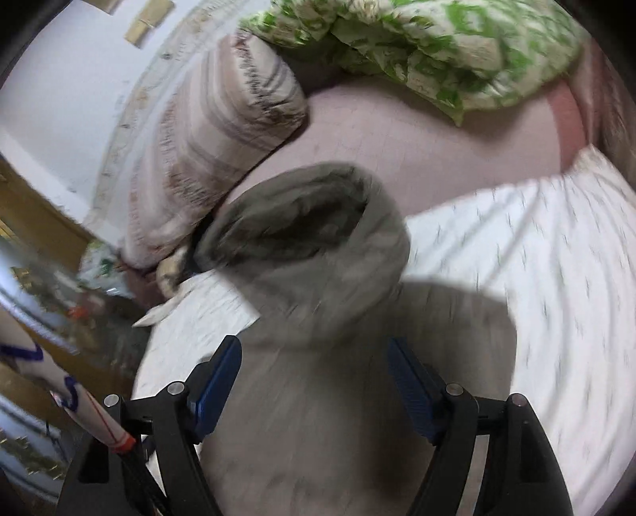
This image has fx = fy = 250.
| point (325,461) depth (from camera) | 19 centimetres. |
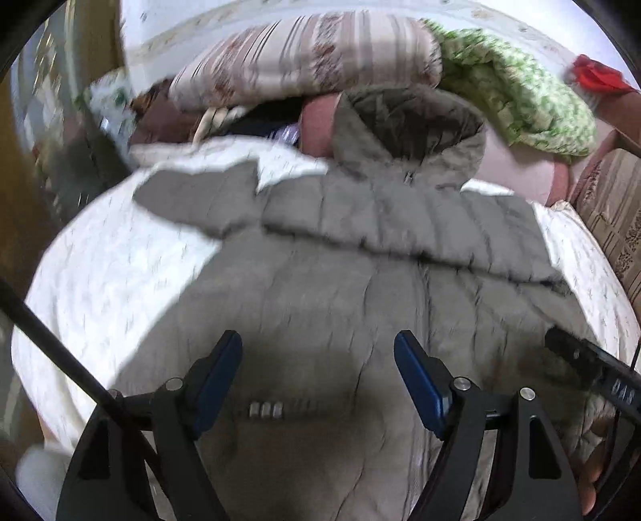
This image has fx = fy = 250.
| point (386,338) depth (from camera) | 20 centimetres. |
